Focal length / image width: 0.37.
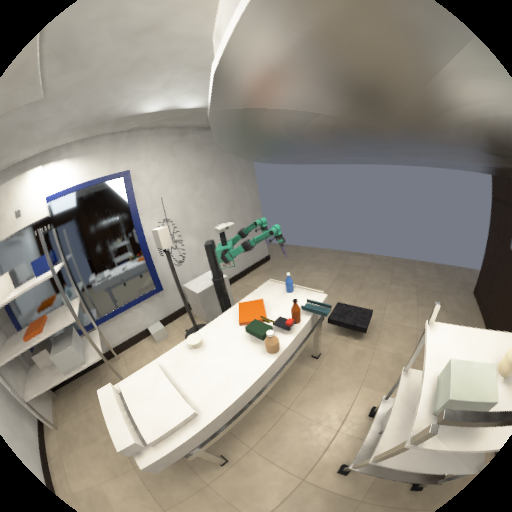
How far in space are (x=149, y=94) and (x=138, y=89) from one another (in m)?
0.181

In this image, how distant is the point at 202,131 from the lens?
8.753ft

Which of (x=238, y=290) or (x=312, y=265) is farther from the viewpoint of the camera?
(x=312, y=265)

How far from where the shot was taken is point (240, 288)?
3430 mm

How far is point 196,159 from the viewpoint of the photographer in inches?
106.72

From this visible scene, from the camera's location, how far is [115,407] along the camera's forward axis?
1.948ft

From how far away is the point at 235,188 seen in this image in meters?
3.432

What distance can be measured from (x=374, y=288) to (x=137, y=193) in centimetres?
383.2

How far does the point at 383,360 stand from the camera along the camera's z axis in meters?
1.428

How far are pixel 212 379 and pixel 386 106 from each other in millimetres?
1250

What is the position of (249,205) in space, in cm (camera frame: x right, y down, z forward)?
(-13.4, -103.9, 377.4)

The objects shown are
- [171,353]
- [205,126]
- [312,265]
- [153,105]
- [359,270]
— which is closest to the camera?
[171,353]

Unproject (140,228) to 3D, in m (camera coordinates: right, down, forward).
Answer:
(-1.536, -0.366, 2.159)

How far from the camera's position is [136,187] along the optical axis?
209.0 centimetres

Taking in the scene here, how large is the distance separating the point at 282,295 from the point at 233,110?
1701mm

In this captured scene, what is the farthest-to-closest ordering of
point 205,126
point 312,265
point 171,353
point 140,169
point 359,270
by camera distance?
point 312,265, point 359,270, point 205,126, point 140,169, point 171,353

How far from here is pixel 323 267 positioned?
142.68 inches

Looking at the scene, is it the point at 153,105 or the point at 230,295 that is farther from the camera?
the point at 230,295

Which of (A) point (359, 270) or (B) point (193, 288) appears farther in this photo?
(A) point (359, 270)

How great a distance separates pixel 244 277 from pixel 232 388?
2966 mm

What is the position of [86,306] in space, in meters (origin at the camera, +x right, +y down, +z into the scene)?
(-2.172, 0.647, 1.653)

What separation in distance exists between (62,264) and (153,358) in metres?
1.633

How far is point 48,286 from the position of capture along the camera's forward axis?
4.050 ft
